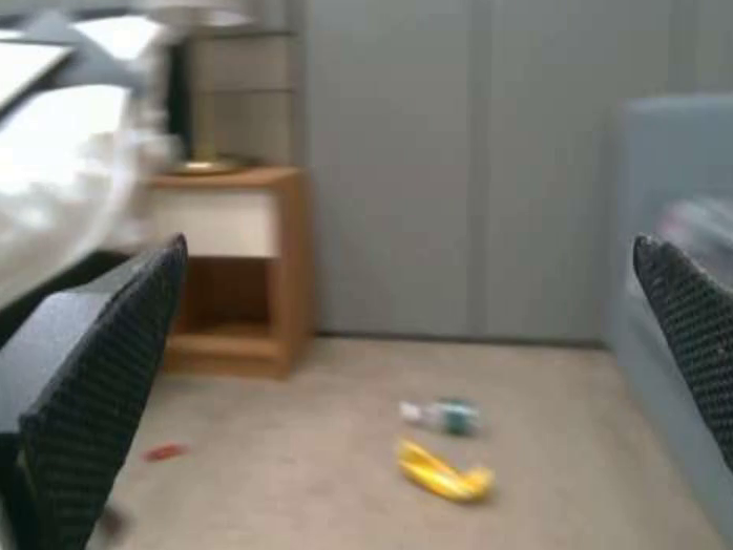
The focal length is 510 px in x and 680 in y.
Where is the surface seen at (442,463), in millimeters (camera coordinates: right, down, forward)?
(157, 291, 1074)

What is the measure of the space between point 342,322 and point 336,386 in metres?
0.306

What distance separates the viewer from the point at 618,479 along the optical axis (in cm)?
106.4

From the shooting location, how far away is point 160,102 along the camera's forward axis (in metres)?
1.506

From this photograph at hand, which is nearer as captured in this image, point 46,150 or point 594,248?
point 46,150

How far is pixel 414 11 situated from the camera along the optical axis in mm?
1465

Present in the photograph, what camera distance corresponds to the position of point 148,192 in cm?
140.1

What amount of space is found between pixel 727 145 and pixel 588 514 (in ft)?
2.705

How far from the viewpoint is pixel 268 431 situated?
4.134 ft

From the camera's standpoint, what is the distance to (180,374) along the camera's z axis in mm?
1534

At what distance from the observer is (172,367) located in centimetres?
154.5

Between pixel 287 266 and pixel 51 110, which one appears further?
pixel 287 266

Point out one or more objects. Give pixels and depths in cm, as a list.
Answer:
- bottle [440,415]: 124.2 cm

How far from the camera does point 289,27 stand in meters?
1.543

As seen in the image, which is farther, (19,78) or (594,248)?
(594,248)

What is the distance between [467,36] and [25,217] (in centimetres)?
114.6

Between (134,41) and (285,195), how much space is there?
0.584m

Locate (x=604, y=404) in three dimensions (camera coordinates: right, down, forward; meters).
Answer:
(0.608, 0.248, 1.320)
